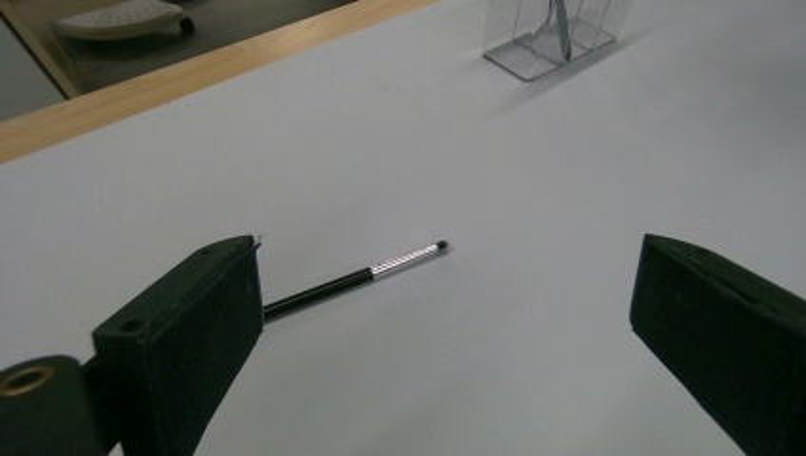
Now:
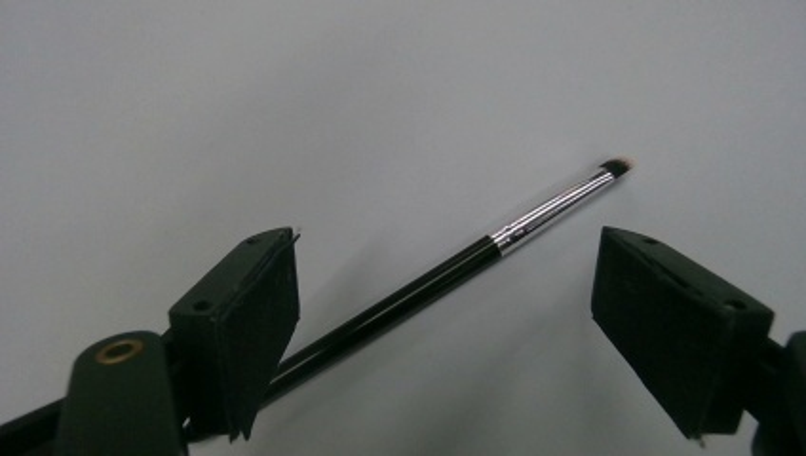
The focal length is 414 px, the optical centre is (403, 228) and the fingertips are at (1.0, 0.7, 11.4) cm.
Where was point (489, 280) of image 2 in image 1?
[364, 292]
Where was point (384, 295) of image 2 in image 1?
[297, 291]
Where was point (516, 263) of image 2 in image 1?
[381, 285]
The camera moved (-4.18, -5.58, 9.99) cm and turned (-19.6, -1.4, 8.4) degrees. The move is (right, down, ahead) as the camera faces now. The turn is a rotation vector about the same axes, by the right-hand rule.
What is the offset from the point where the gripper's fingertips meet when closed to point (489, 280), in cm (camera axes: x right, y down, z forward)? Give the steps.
In image 1: (364, 292)
Lens distortion: small
Without the rotation = (364, 292) rotated by (19.6, 1.4, -8.4) degrees = (373, 154)
Shift in y = 154 - 280 = -126 px
Pixels from centre = 154 - 228 = -74 px
Depth = (focal length * move down - pixels from centre * move ahead) / shift = (414 * (-5.58) - (-74) * 9.99) / (-126) = (-2310.12 - (-739.26)) / (-126) = -1570.86 / (-126) = 12.5 cm
Right of the camera = (x - centre x) * depth / focal length = (489 - 403) * 12.5 / 414 = 2.6 cm
Down from the camera = (y - centre y) * depth / focal length = (280 - 228) * 12.5 / 414 = 1.6 cm
From the fingertips = (right, down, depth) - fingertips = (2.6, 1.6, 12.5) - (1.0, 0.7, 11.4) = (1.6, 0.9, 1.1) cm
Between the fingers? maybe
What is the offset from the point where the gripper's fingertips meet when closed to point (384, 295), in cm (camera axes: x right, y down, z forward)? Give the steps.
In image 1: (297, 291)
Lens distortion: small
Without the rotation = (297, 291) rotated by (19.6, 1.4, -8.4) degrees = (308, 163)
Shift in y = 163 - 295 = -132 px
Pixels from centre = 163 - 228 = -65 px
Depth = (focal length * move down - pixels from centre * move ahead) / shift = (414 * (-5.58) - (-65) * 9.99) / (-132) = (-2310.12 - (-649.35)) / (-132) = -1660.77 / (-132) = 12.6 cm
Right of the camera = (x - centre x) * depth / focal length = (384 - 403) * 12.6 / 414 = -0.6 cm
Down from the camera = (y - centre y) * depth / focal length = (295 - 228) * 12.6 / 414 = 2.0 cm
From the fingertips = (right, down, depth) - fingertips = (-0.6, 2.0, 12.6) - (1.0, 0.7, 11.4) = (-1.6, 1.3, 1.2) cm
Between the fingers? maybe
